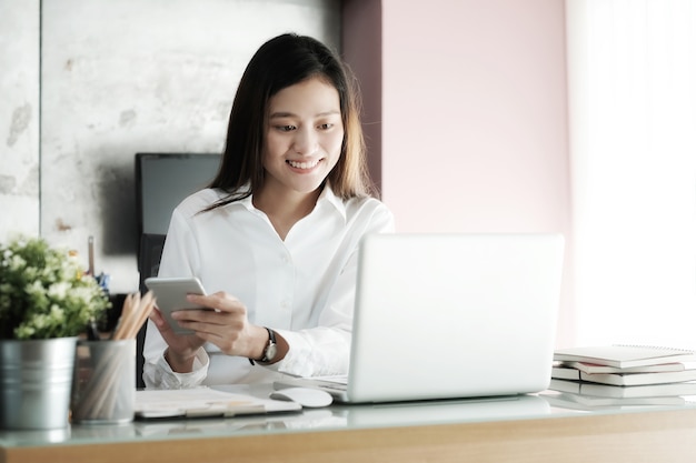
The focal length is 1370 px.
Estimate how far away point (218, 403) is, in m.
1.633
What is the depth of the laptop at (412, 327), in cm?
176.2
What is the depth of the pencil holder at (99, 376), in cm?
154.1
